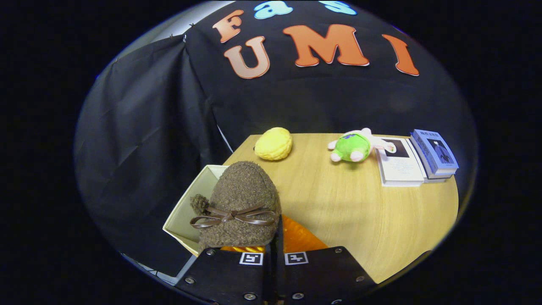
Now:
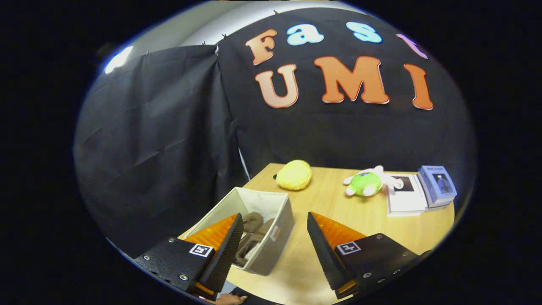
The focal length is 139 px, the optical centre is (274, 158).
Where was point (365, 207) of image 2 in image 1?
[355, 175]
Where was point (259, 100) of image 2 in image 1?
[231, 74]
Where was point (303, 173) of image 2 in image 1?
[282, 140]
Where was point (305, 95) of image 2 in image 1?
[276, 63]
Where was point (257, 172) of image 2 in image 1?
[237, 146]
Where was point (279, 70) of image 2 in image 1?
[247, 43]
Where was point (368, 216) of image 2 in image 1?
[359, 186]
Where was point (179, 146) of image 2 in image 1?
[157, 135]
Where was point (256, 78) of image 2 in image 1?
[225, 54]
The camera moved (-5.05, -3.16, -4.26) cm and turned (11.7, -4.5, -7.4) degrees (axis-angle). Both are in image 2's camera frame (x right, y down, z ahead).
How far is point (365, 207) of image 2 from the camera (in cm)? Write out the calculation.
Match in image 1: (355, 175)
Lens distortion: too large to triangulate
Depth ≈ 41.2 cm
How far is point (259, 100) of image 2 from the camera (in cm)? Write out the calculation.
Match in image 1: (231, 74)
Lens distortion: too large to triangulate
Depth ≈ 91.7 cm
